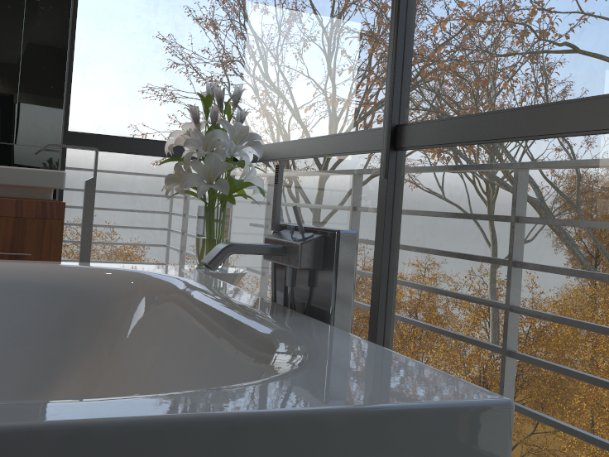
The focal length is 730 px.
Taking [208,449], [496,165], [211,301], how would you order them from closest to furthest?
[208,449] → [211,301] → [496,165]

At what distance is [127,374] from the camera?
2.28 m

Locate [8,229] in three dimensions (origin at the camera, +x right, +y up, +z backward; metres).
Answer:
(-1.36, 0.00, -3.39)

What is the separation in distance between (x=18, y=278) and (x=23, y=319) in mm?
140

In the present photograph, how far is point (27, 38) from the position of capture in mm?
3802

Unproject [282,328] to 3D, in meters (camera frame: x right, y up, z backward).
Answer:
(-0.05, -0.21, -1.59)

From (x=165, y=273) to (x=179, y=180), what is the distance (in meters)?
0.60

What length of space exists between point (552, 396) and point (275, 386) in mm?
51883

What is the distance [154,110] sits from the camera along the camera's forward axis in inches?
260

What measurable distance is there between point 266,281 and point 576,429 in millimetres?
4017

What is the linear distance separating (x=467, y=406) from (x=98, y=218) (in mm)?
5502

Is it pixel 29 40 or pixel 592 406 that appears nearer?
pixel 29 40

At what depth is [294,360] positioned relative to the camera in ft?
4.33

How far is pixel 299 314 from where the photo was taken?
1794mm

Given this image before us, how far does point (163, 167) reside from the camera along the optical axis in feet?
21.6

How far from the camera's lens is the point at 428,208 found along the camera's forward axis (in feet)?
12.3

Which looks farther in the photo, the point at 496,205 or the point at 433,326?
the point at 433,326

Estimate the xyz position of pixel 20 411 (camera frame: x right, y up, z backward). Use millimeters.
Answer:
(-330, -211, -868)

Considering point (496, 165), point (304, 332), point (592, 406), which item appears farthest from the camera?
point (592, 406)

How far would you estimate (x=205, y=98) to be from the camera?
120 inches

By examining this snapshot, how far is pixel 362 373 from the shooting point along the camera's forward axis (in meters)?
1.19

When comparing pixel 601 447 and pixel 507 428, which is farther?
pixel 601 447

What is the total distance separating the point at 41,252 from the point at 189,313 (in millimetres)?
1662
